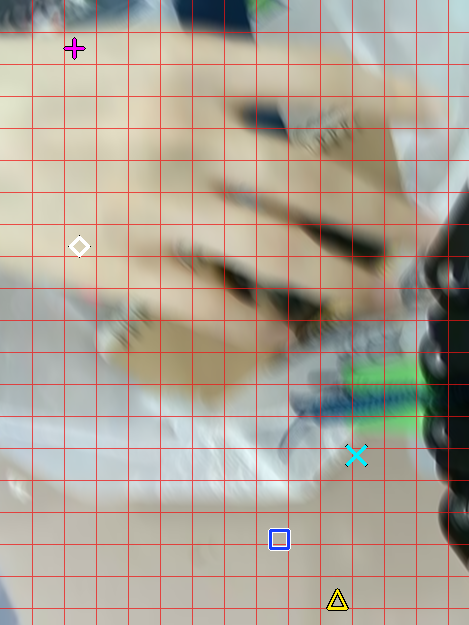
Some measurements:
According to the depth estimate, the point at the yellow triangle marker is 32.8 cm from the camera.
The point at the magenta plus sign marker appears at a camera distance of 14.7 cm.
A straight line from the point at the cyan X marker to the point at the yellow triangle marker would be 10.7 cm long.
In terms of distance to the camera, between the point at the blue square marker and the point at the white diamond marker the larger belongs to the point at the blue square marker.
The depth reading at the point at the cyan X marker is 35.3 cm.
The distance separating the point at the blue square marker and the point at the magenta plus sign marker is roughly 32.7 cm.
